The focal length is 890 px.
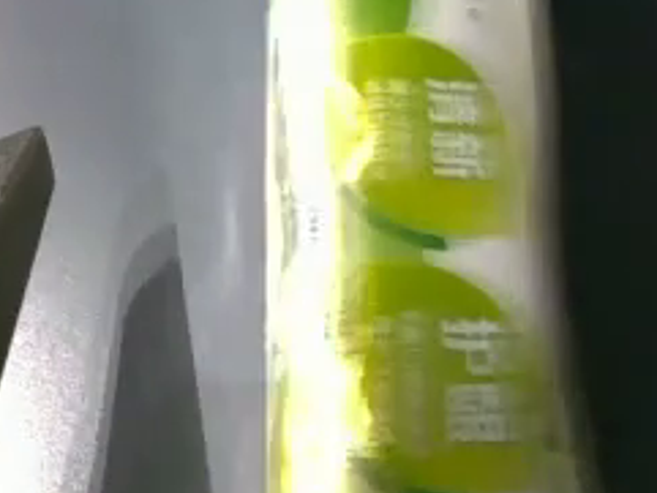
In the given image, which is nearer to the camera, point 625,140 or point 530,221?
point 530,221

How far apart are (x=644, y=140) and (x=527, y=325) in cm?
9.0

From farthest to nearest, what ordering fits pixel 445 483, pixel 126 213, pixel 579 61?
1. pixel 579 61
2. pixel 126 213
3. pixel 445 483

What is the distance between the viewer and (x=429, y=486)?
0.363ft

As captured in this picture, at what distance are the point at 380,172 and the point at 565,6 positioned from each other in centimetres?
10.0

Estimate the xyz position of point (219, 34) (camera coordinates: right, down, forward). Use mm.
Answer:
(-22, -44, 182)

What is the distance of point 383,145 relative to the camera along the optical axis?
12.2 cm

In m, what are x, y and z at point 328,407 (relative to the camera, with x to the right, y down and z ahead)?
(0.000, 0.020, 0.116)

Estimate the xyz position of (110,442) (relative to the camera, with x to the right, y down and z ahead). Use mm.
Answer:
(-37, 33, 156)

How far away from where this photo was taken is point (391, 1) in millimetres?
130

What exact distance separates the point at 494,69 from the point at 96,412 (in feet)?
0.291

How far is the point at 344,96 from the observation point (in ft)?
0.413

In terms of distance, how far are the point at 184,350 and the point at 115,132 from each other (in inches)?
1.75

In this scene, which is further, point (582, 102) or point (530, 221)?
point (582, 102)

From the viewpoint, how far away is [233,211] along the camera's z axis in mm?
171

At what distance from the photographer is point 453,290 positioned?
118 millimetres

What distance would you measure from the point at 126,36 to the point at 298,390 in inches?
3.66

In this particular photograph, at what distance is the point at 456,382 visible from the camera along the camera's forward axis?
0.376 feet

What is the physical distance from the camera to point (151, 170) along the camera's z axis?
0.172 metres

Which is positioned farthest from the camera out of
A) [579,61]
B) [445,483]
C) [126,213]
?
[579,61]

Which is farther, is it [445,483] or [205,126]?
[205,126]

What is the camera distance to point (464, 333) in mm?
116
